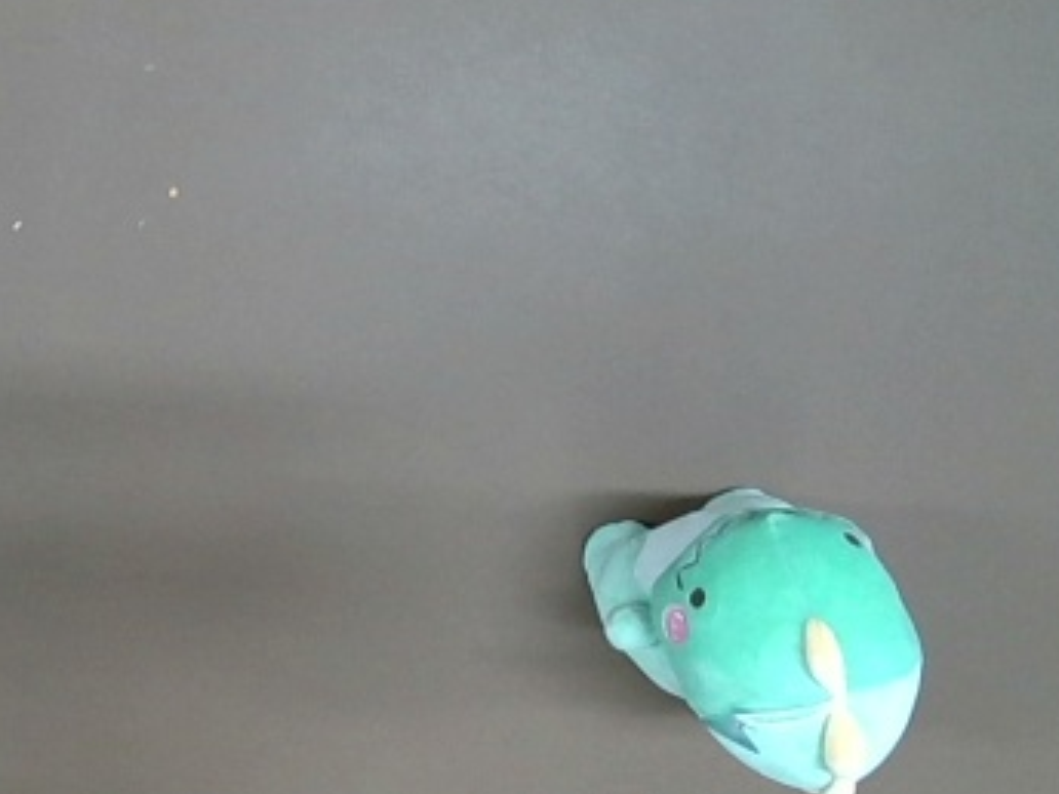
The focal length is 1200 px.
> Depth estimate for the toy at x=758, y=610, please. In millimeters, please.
463 mm
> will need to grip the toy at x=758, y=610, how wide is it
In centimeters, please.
13.9 cm
